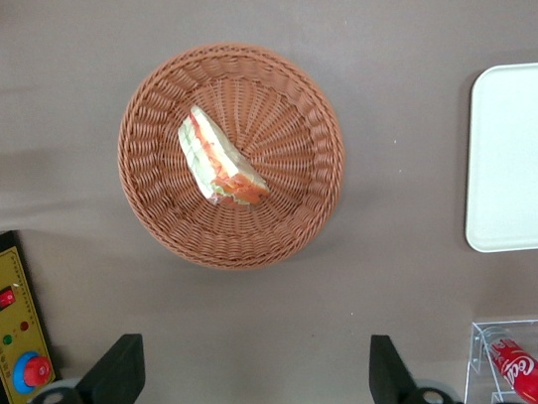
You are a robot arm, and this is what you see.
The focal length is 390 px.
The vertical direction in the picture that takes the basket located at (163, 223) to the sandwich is up.
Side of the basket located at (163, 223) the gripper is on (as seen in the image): right
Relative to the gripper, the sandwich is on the left.
